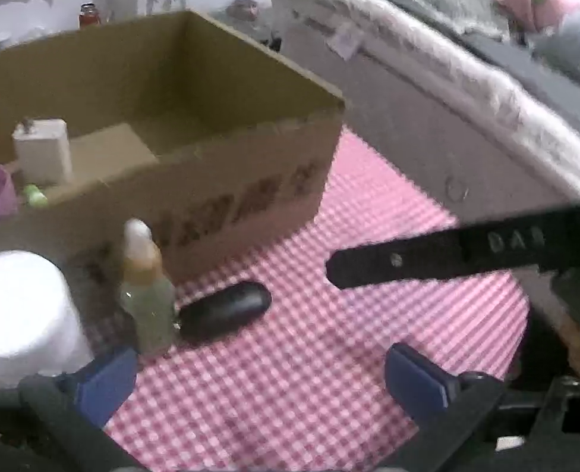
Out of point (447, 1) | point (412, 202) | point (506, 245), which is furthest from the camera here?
point (447, 1)

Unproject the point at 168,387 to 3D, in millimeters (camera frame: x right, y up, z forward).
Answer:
(-69, -88, 240)

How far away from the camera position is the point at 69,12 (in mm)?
1557

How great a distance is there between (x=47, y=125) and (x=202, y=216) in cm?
17.7

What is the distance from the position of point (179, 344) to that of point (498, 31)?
994 mm

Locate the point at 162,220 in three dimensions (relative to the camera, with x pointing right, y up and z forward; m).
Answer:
(-0.069, 0.009, 0.235)

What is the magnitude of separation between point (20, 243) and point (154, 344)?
9.8cm

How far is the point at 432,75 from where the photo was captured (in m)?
0.612

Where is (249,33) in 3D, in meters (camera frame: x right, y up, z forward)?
(-0.176, 0.935, 1.901)

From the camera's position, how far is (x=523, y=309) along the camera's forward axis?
34.2cm

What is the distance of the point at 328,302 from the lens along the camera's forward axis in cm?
30.5

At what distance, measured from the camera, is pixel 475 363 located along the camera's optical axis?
0.290 m

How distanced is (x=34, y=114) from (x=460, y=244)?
0.364 metres

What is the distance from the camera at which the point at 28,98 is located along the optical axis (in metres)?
0.328

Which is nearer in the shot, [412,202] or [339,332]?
[339,332]

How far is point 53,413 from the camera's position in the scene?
0.073 m

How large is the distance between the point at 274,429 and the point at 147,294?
10.4cm

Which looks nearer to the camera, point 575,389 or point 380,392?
point 575,389

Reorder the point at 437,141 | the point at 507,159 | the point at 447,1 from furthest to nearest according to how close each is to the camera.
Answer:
the point at 447,1
the point at 437,141
the point at 507,159

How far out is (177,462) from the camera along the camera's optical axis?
0.687 feet

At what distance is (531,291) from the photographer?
62.5 cm

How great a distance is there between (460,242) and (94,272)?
0.184 meters

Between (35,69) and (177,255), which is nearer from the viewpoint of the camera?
(177,255)
